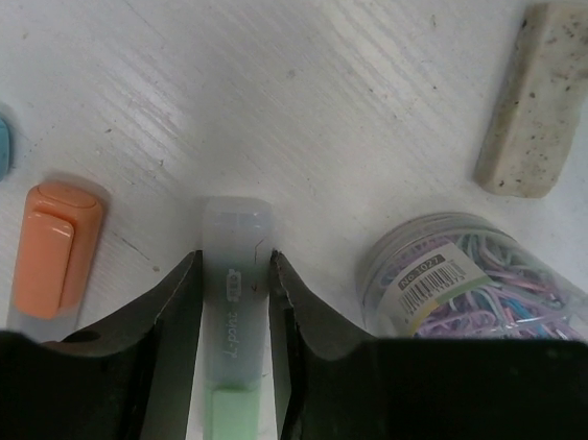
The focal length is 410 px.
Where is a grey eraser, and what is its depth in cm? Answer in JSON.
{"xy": [538, 111], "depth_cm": 11.6}
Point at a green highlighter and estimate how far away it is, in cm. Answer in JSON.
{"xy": [236, 222], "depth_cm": 13.3}
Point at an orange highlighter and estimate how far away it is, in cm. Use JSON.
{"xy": [62, 220], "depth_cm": 12.6}
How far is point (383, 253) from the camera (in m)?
0.14
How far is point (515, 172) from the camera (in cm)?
12.4
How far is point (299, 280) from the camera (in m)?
0.11
